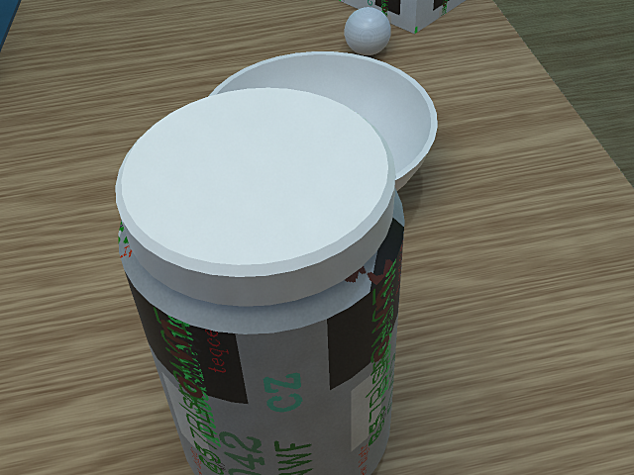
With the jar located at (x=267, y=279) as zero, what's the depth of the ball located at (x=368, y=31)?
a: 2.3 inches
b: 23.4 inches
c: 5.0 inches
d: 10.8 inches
d
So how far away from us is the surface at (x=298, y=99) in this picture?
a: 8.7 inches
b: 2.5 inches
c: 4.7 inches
a
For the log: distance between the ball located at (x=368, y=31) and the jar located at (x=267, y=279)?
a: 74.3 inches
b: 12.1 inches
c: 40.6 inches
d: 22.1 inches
b
